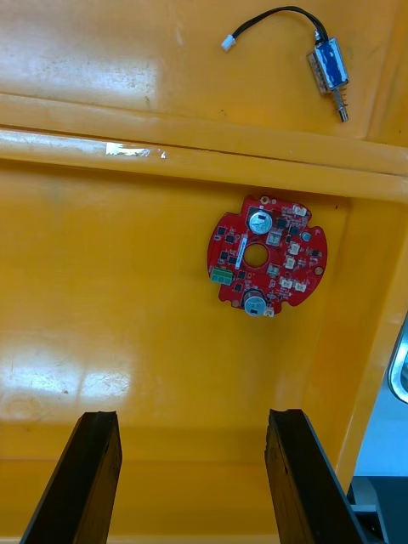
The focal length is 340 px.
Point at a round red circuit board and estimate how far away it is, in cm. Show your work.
Pixel: (266, 254)
Opposite edges: (241, 307), (293, 202)
Size in the image = sqrt((293 - 241)^2 + (307 - 202)^2) = 117 px
Real size ≈ 9.0 cm
Distance from the camera = focal length * real size / size in the image = 340 * 9.0 / 117 = 26.2 cm
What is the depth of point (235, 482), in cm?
31.1
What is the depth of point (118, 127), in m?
0.171
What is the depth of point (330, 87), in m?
0.221
